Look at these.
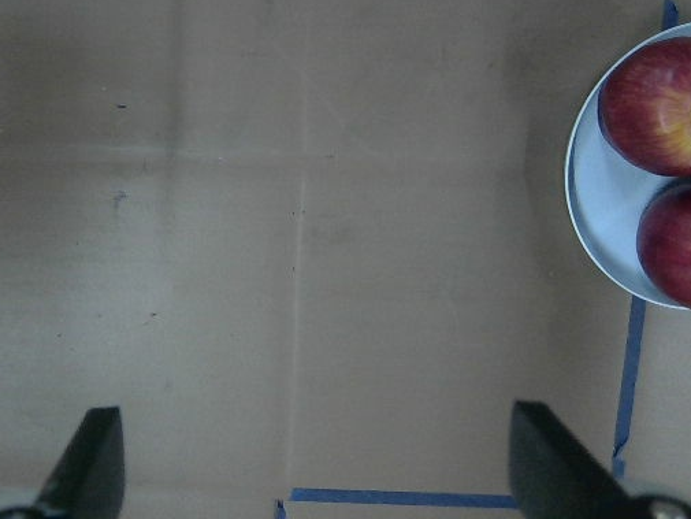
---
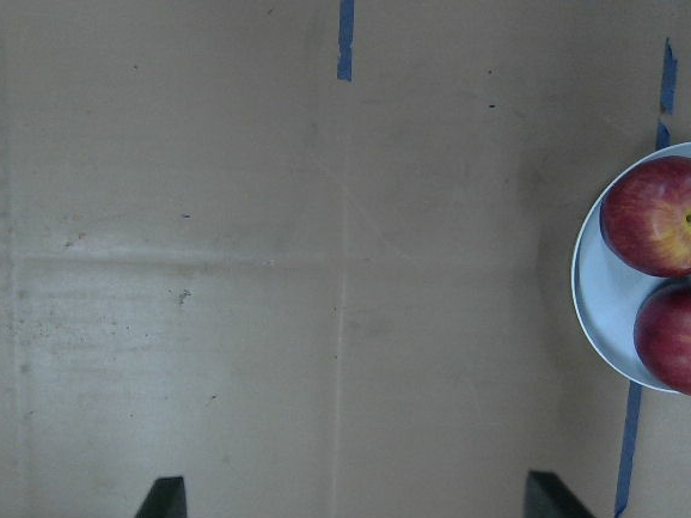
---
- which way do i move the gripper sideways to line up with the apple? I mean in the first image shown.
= right
